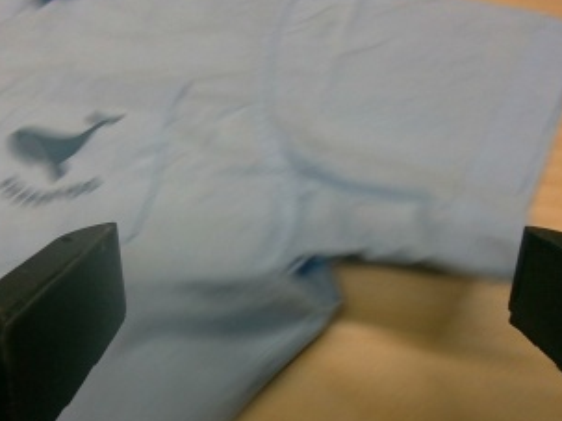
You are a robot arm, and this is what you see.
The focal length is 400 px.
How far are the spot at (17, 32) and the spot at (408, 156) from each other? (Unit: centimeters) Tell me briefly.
Roughly 21.2 cm in a straight line.
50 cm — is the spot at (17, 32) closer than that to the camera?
yes
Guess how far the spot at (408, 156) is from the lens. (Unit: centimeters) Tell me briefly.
15.5 cm from the camera.
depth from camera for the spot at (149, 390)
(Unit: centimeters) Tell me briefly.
About 11.5 cm from the camera.
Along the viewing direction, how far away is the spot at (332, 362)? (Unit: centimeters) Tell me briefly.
It's roughly 11.7 cm from the lens.
